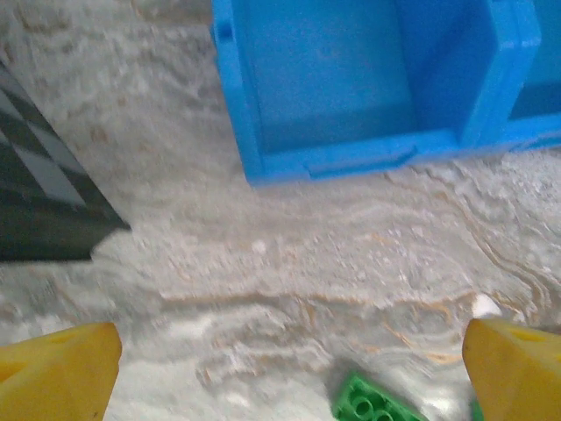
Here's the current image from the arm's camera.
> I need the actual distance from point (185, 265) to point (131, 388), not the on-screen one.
10.2 cm
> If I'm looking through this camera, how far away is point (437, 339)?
26.0 cm
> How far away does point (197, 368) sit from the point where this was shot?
26.2 cm
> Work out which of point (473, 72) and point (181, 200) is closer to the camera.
Point (473, 72)
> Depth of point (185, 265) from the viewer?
27.2 cm
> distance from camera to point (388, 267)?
26.8 cm
